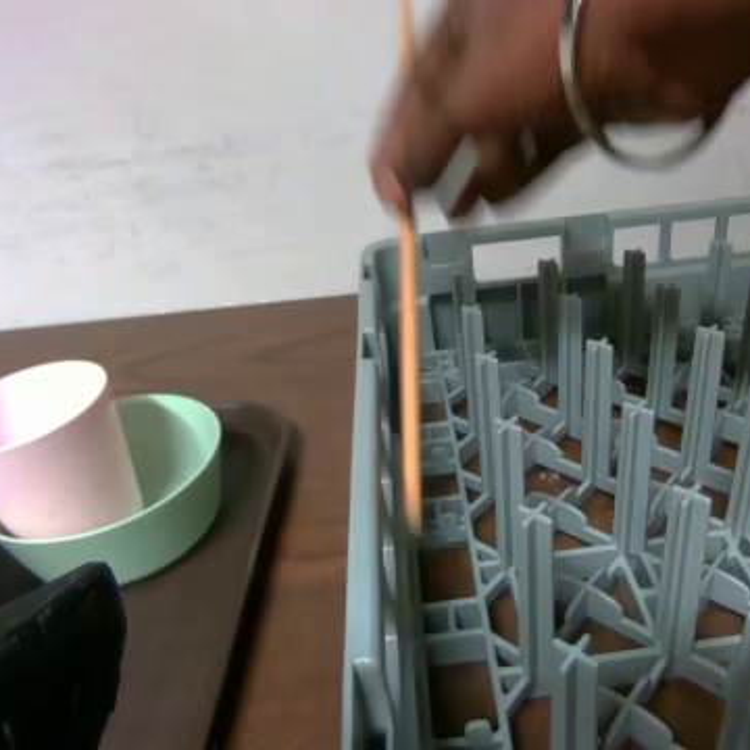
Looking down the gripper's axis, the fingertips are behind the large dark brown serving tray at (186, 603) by 17.9cm.
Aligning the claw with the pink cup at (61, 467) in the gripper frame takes 18.1cm left and 10.1cm down.
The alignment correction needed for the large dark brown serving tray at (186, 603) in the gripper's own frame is 12.6cm left and 16.7cm down.
